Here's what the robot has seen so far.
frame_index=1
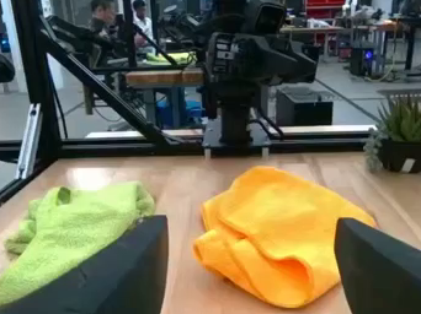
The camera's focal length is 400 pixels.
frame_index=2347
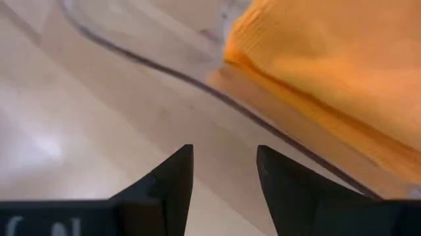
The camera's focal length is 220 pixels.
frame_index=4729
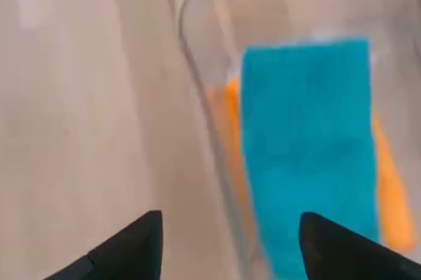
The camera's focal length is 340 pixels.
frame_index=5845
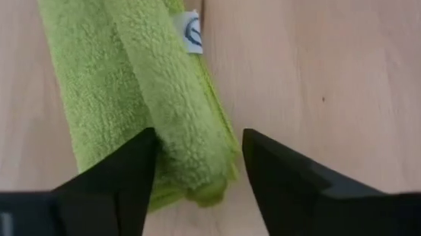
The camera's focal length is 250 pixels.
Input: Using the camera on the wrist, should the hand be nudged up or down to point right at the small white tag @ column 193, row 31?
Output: up
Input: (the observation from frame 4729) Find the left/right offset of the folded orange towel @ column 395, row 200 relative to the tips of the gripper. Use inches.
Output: 5.0 to the right
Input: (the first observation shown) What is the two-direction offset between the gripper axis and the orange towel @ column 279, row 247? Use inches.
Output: 2.2 to the right; 6.5 down
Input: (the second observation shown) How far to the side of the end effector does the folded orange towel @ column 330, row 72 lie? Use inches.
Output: 2.3 to the right
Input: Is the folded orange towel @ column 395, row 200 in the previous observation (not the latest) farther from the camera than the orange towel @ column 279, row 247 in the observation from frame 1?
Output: no
